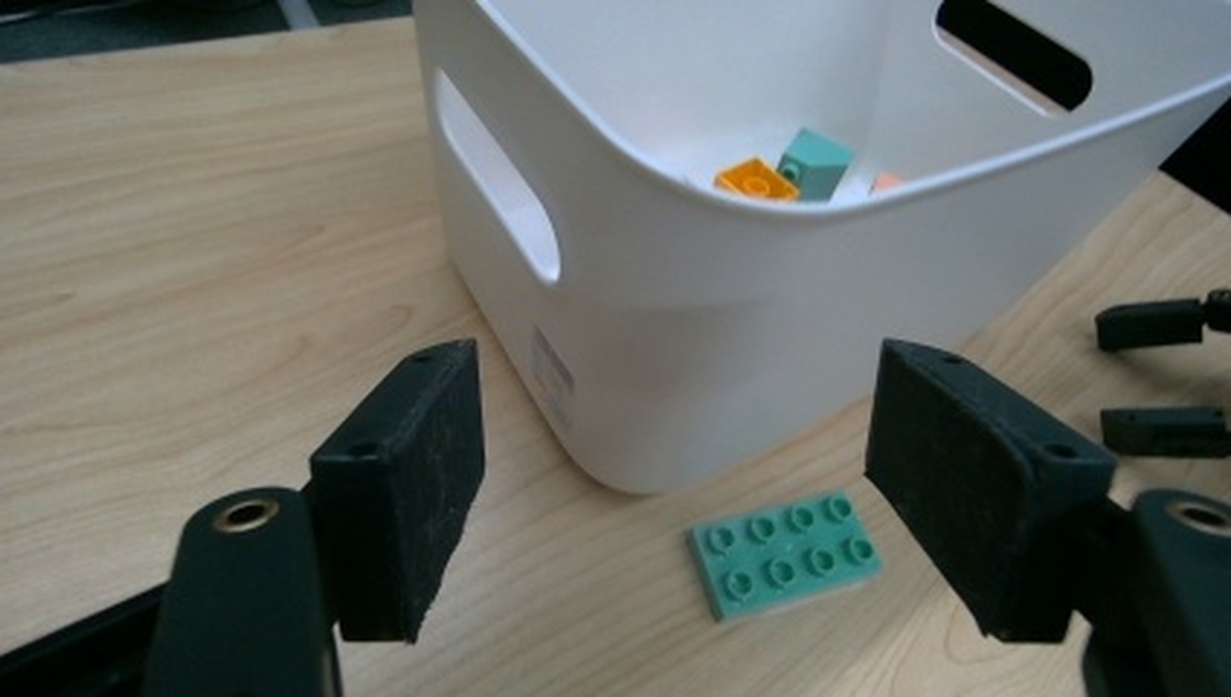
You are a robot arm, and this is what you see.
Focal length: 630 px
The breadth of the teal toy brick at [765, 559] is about 3 cm.
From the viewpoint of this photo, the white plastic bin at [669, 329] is 14 cm away.
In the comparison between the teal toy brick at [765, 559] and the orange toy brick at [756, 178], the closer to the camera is the teal toy brick.
